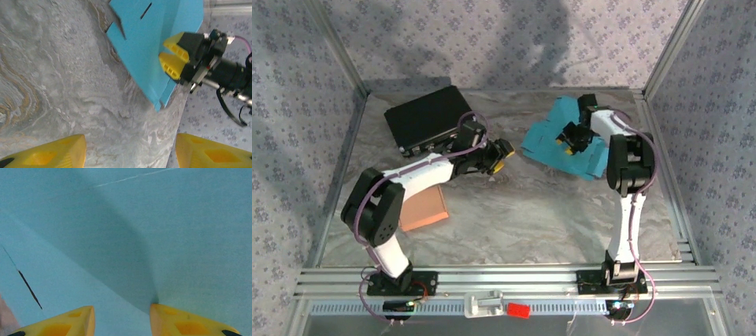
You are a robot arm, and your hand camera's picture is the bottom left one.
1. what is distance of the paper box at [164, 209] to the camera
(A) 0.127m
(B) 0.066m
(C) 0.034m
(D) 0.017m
B
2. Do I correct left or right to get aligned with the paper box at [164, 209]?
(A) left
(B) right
B
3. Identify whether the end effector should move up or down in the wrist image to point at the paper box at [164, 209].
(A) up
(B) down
A
